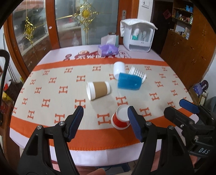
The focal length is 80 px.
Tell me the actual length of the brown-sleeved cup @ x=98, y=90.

0.105 m.

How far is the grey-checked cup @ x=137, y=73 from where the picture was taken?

0.389 m.

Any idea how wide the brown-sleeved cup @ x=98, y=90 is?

0.067 m.

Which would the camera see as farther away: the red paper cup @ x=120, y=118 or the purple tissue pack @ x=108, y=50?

The purple tissue pack.

